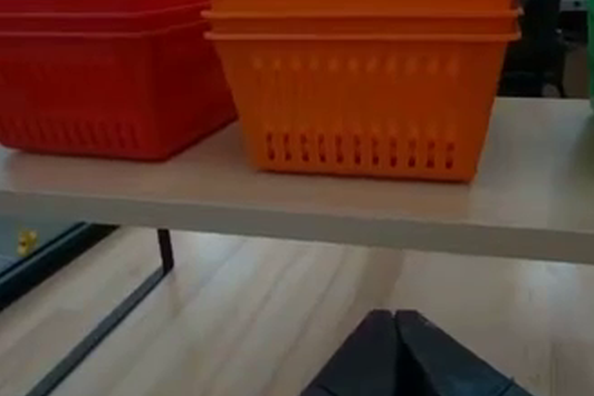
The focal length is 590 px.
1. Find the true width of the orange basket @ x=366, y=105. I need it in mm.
54 mm
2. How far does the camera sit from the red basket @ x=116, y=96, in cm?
24.5 cm
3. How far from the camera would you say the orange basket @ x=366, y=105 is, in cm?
22.1 cm
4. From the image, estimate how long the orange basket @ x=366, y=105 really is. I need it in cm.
9.7 cm
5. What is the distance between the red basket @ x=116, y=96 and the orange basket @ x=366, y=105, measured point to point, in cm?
10.7 cm
